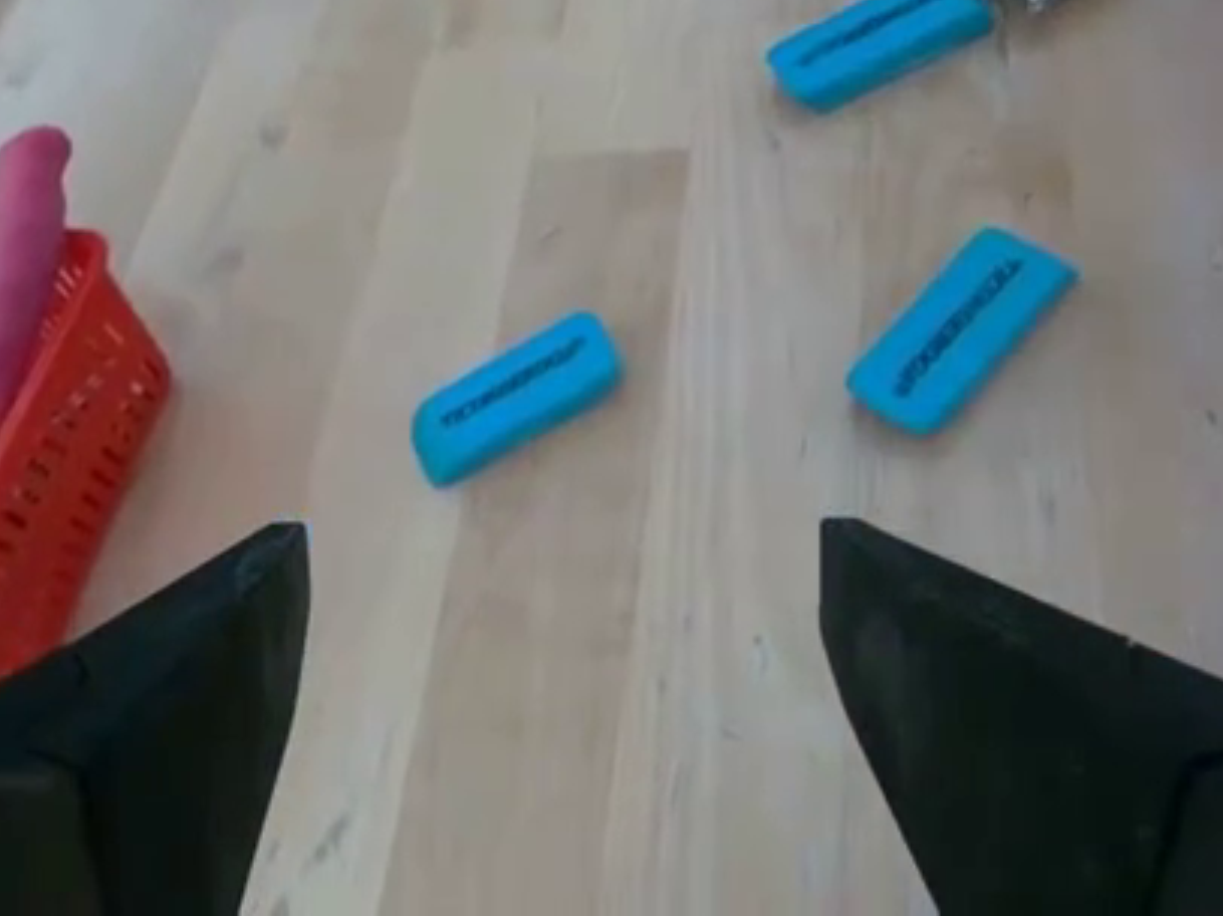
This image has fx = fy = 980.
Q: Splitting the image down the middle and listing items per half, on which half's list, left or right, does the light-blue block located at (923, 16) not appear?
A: left
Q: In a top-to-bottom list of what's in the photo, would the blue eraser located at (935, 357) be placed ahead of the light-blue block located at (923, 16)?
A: no
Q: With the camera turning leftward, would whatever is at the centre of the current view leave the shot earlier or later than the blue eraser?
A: later
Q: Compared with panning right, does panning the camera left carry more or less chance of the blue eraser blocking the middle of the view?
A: less
